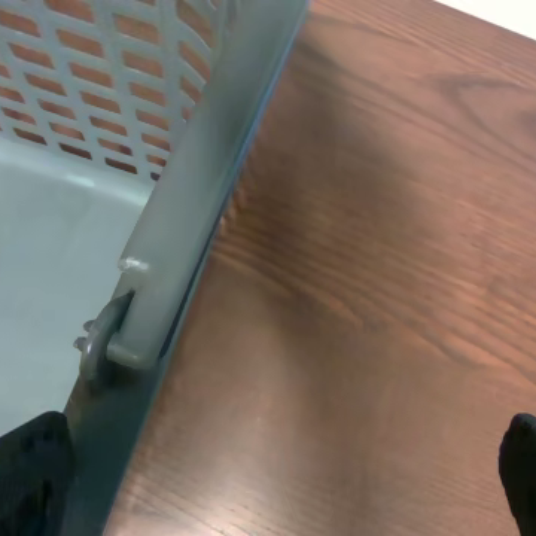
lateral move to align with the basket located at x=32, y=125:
7.0 in left.
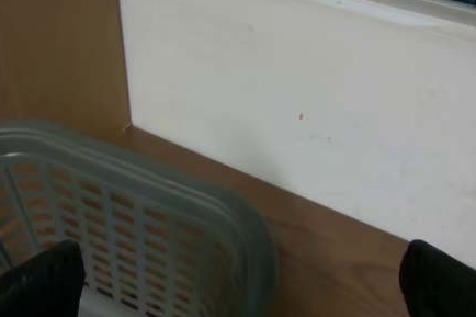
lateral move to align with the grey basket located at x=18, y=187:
8.6 in left.
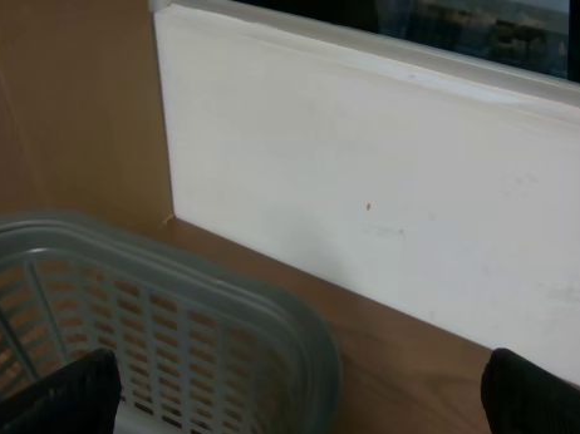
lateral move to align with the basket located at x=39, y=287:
8.7 in left.
